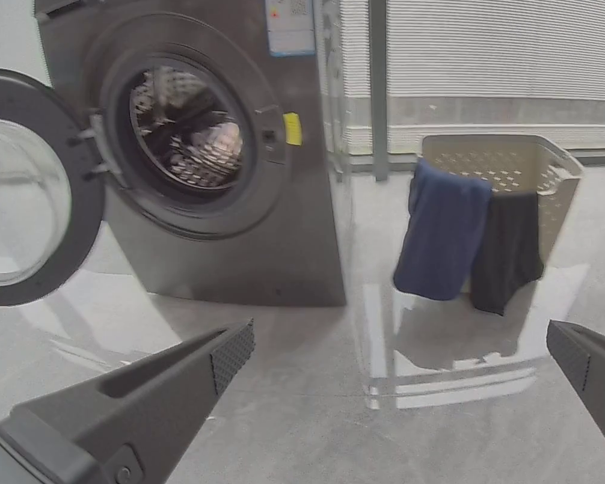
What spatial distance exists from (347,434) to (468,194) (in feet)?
1.69

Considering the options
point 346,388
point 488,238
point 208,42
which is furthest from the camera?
point 346,388

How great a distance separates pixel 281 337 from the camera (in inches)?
30.52

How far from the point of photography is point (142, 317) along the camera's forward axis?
2.893 feet

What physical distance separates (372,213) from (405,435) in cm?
72.5

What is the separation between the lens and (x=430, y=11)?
2.863ft

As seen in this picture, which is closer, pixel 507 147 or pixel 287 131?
pixel 287 131

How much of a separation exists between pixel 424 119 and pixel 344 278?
84.5 cm

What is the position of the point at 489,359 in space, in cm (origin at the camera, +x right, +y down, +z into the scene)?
(38.6, 28.0, 60.2)

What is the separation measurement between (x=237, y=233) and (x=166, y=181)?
0.680 ft

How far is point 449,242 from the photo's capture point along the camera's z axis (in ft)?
1.89

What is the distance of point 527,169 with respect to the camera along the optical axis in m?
0.70

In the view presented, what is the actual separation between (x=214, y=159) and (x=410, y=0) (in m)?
0.89

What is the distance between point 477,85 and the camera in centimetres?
102.0

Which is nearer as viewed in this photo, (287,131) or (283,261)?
(287,131)

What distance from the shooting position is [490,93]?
1032 millimetres

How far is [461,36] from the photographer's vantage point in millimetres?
908

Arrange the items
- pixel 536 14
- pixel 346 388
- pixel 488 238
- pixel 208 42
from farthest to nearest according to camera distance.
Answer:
pixel 536 14, pixel 346 388, pixel 488 238, pixel 208 42

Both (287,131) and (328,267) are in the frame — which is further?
(328,267)

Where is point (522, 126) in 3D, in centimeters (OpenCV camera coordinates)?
(97.3, -49.2, 109.5)

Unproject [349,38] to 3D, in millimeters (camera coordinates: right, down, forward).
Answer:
(141, -739, 978)

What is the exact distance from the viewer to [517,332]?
62.4 cm

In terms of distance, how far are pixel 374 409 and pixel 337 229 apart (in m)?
0.37
